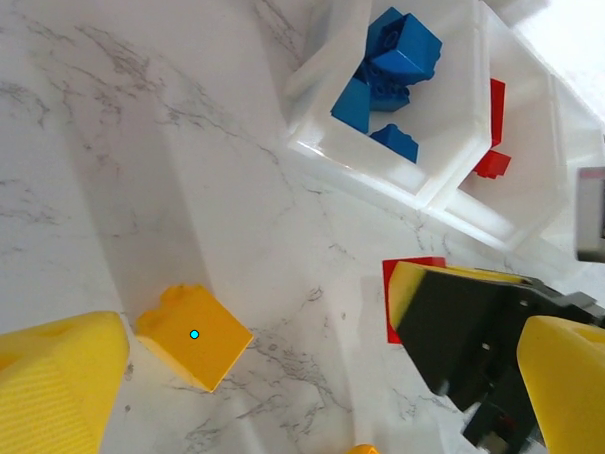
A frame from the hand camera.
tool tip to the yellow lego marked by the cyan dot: 102 mm.
